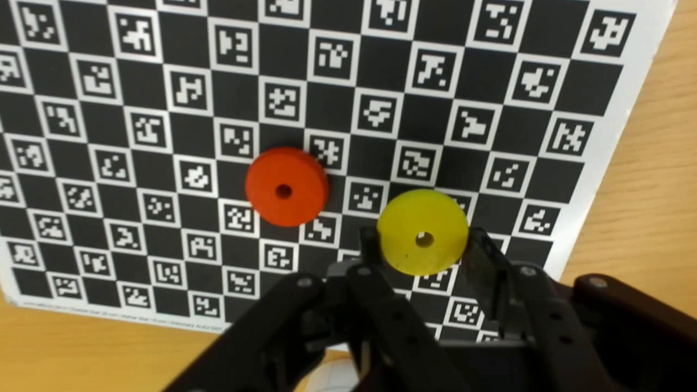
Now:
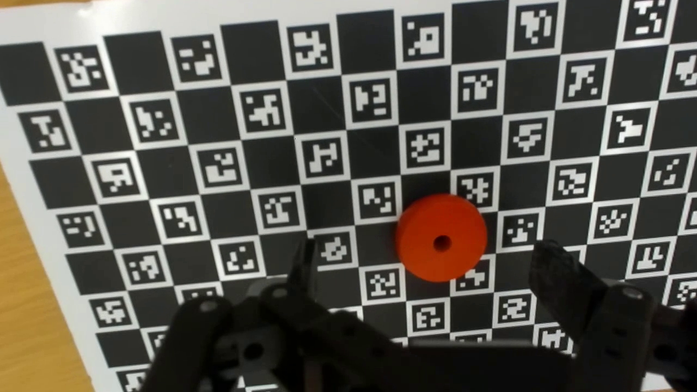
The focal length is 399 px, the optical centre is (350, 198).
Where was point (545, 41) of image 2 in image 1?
[399, 24]
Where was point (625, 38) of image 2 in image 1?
[475, 37]
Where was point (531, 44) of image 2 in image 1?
[385, 24]
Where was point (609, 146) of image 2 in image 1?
[453, 138]
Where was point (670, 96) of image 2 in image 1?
[514, 103]
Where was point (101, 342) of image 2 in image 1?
out of view
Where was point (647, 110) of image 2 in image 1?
[491, 111]
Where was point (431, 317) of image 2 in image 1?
[281, 258]
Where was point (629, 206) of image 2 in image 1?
[468, 198]
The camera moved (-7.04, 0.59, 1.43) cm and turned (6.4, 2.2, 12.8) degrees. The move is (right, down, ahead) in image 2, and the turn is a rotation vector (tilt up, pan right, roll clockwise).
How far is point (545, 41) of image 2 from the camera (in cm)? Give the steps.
Match in image 1: (399, 24)
Lens distortion: small
Without the rotation = (399, 24) rotated by (-6.4, -2.2, -12.8) degrees = (349, 70)
Shift in x = 349 − 545 = -196 px
Pixels from centre = 349 − 350 = -1 px
Depth = (focal length × move right − pixels from centre × move ahead) / shift = (399 × (-7.04) − (-1) × 1.43) / (-196) = (-2808.96 − (-1.43)) / (-196) = -2807.53 / (-196) = 14.3 cm
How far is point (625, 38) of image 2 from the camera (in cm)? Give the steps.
Match in image 1: (475, 37)
Lens distortion: small
Without the rotation = (475, 37) rotated by (-6.4, -2.2, -12.8) degrees = (422, 67)
Shift in x = 422 − 625 = -203 px
Pixels from centre = 422 − 350 = 72 px
Depth = (focal length × move right − pixels from centre × move ahead) / shift = (399 × (-7.04) − 72 × 1.43) / (-203) = (-2808.96 − 102.96) / (-203) = -2911.92 / (-203) = 14.3 cm
